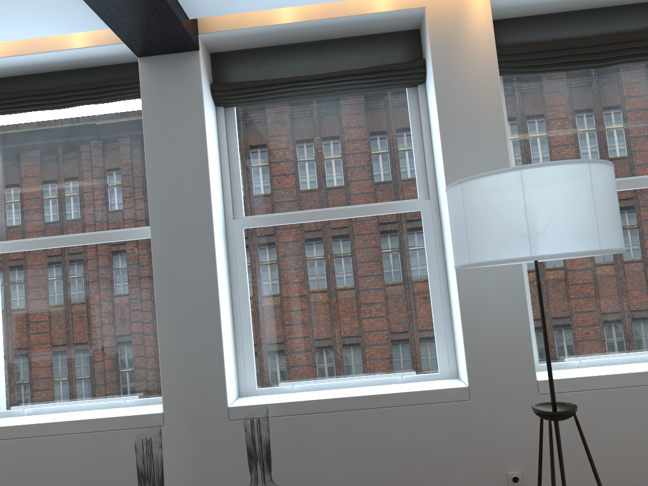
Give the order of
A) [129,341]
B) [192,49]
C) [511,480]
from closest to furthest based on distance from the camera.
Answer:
[511,480] → [192,49] → [129,341]

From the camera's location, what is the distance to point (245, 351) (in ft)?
12.2

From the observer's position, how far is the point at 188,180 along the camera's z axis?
348cm

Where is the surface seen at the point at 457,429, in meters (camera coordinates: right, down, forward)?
(0.78, 1.09, 3.28)

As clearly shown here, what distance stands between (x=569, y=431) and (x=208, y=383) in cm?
214

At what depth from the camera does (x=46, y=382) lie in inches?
149

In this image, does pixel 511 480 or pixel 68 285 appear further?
pixel 68 285

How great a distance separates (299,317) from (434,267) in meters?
0.95

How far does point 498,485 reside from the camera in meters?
3.24

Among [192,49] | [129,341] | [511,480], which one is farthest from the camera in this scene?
[129,341]

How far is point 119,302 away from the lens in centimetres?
379

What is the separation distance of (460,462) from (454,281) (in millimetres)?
1057

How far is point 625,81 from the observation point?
3746 millimetres

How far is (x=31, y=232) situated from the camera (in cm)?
390

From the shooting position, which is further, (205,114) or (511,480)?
(205,114)

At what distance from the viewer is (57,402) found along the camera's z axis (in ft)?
12.3

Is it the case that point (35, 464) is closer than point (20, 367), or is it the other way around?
point (35, 464)

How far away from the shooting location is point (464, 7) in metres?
3.46

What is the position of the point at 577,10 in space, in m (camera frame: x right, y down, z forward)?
(1.68, -1.54, 3.71)

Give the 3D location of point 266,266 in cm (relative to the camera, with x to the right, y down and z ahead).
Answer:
(-39, 16, 375)

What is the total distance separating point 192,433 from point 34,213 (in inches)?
74.9

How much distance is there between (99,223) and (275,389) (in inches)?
65.4

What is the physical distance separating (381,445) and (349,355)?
0.61 meters
